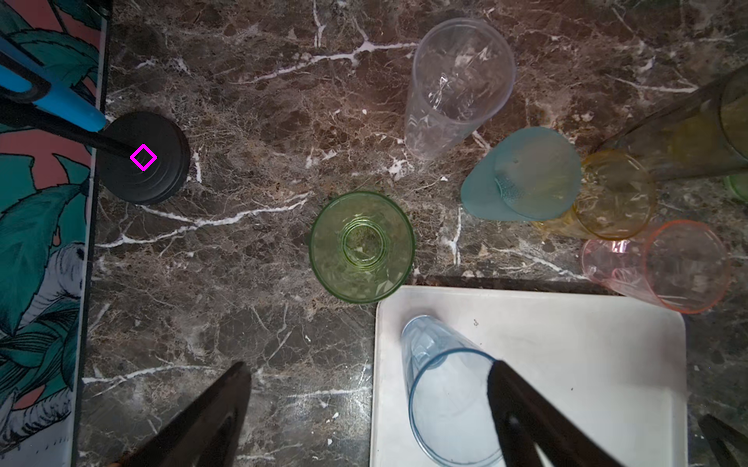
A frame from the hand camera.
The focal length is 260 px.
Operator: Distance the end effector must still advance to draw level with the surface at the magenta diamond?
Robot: 11 inches.
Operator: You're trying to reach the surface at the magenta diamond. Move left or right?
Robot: Left.
